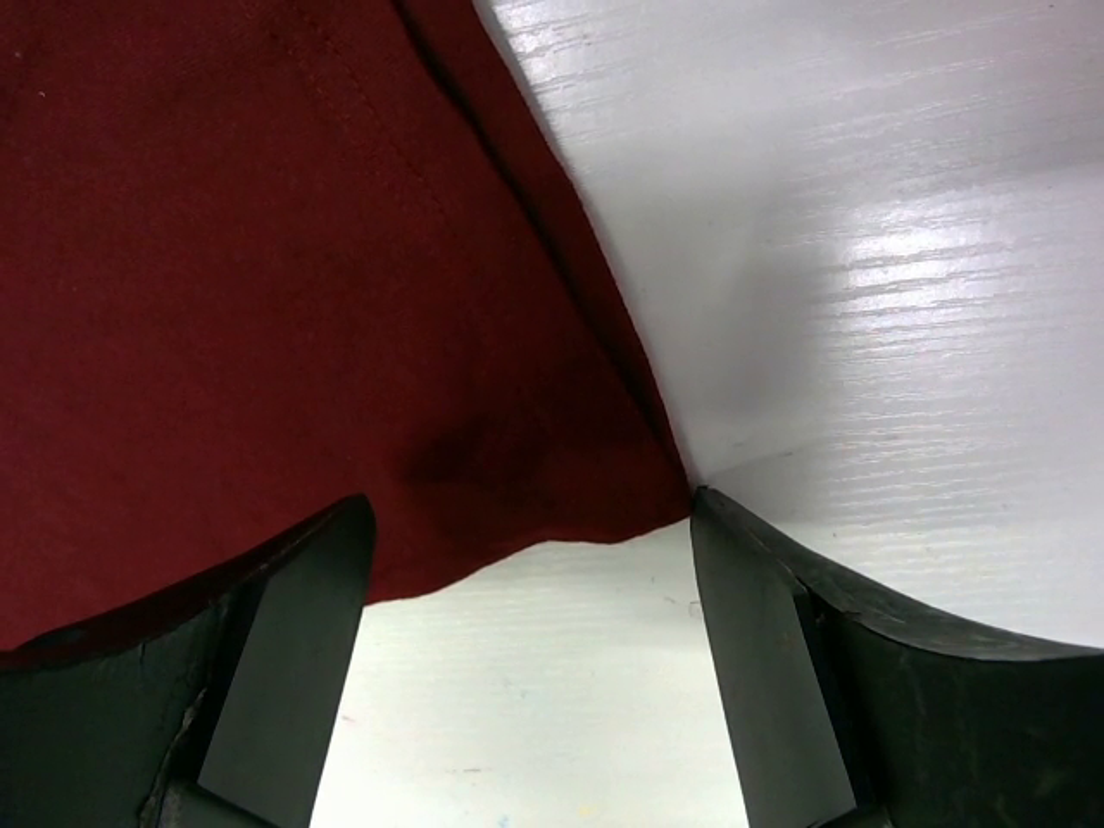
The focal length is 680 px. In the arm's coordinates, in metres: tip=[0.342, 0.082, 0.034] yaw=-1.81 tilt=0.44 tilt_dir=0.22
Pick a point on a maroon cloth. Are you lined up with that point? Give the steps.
Maroon cloth: at (304, 276)
Going straight down, the gripper lands at: (540, 485)
Error right in the picture ≈ -0.048 m
Error up in the picture ≈ 0.048 m
Picture right, in the arm's axes = (cos(yaw), sin(yaw)) = (cos(-1.81), sin(-1.81)) = (-0.237, -0.972)
Picture up, in the arm's axes = (-sin(yaw), cos(yaw)) = (0.972, -0.237)
Move = error right * picture right + error up * picture up = -0.048 * (-0.237, -0.972) + 0.048 * (0.972, -0.237) = (0.058, 0.035) m
Goal = tip + move = (0.342, 0.082) + (0.058, 0.035) = (0.400, 0.117) m
Length of the move = sqrt(0.058^2 + 0.035^2) = 0.068 m
Lined up (within 0.02 m)? 0.068 >= 0.02, so no
